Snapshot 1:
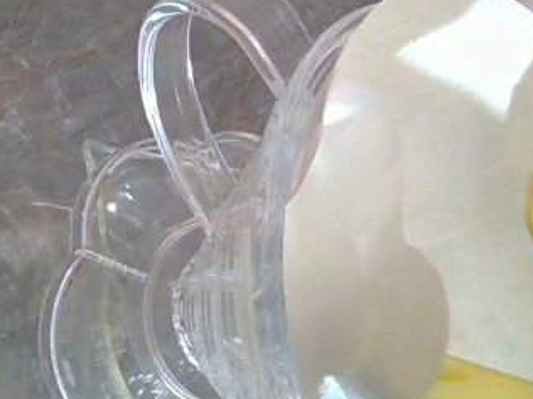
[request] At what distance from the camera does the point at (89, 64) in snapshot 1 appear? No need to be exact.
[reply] 289mm.
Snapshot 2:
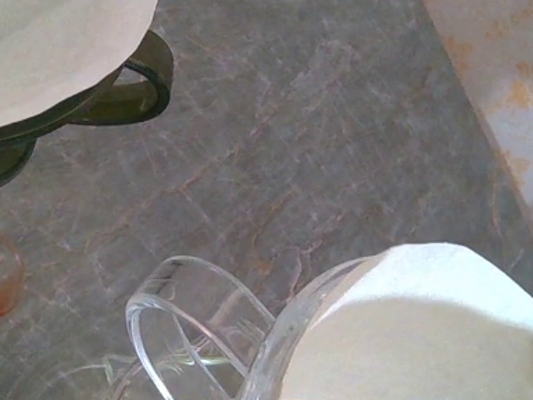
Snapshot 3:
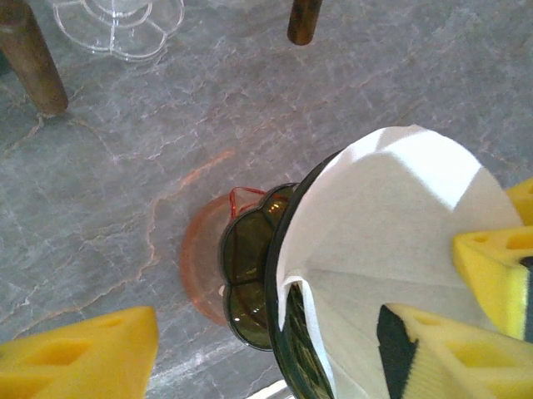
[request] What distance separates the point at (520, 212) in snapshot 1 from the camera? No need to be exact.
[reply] 136mm.
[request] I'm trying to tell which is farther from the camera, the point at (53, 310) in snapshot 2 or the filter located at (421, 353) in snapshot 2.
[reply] The point at (53, 310) in snapshot 2.
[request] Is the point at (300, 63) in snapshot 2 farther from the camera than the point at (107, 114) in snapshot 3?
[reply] Yes.
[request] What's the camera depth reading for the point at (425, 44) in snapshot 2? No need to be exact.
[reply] 569mm.
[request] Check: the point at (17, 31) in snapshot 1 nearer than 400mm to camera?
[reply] Yes.
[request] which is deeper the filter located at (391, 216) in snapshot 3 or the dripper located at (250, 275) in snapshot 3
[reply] The dripper.
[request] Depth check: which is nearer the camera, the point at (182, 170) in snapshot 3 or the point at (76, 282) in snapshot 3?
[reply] The point at (76, 282) in snapshot 3.
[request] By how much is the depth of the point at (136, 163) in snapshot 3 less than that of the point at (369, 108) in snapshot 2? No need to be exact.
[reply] 232mm.
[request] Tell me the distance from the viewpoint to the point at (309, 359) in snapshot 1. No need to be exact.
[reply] 88mm.
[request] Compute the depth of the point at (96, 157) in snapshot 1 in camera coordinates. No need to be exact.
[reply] 284mm.
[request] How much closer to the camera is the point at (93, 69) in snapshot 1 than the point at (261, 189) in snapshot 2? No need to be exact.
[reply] 76mm.
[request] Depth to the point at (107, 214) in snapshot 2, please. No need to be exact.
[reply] 288mm.
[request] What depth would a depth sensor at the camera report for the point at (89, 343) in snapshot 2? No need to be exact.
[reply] 259mm.
